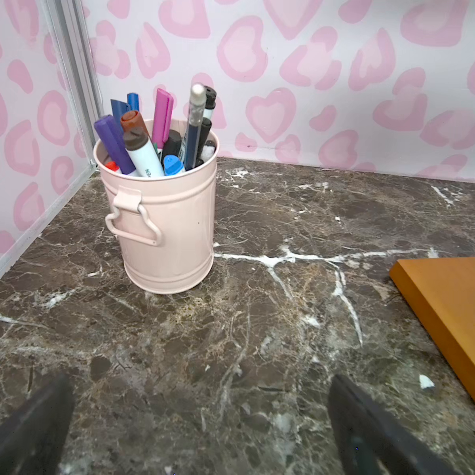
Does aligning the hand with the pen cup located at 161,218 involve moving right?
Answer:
no
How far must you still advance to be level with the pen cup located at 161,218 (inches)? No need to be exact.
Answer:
4 in
